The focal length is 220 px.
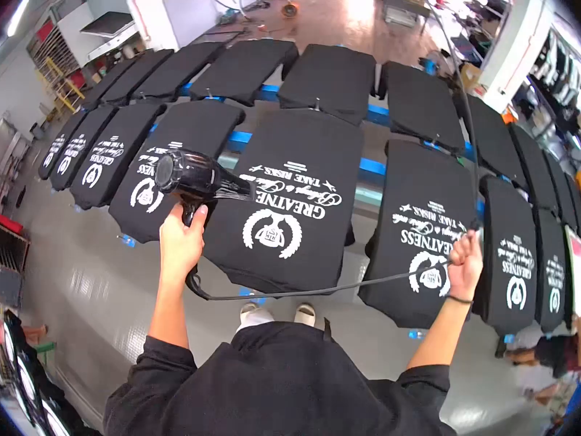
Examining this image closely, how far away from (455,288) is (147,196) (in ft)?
3.18

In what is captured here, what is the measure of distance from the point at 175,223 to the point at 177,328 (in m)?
0.17

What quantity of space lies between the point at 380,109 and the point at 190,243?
98.8 centimetres

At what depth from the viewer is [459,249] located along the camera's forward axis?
351mm

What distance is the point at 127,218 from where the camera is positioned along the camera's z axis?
0.71 metres

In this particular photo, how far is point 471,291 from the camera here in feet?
1.01

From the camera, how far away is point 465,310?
0.31 metres

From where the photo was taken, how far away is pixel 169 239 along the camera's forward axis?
11.83 inches

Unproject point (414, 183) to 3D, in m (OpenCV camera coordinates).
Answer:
(0.435, -0.120, 0.692)

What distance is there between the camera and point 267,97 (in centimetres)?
94.2

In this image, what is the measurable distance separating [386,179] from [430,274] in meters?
0.36

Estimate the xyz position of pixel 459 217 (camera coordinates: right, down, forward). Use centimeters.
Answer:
(61.3, -0.1, 64.4)

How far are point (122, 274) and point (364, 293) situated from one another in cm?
173.2

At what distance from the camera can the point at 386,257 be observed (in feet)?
2.02

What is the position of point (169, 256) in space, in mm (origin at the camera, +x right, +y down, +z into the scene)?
(-179, 57, 295)

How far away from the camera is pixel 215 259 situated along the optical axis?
24.73 inches

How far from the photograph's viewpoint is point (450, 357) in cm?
29.6

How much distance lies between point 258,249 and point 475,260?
552mm
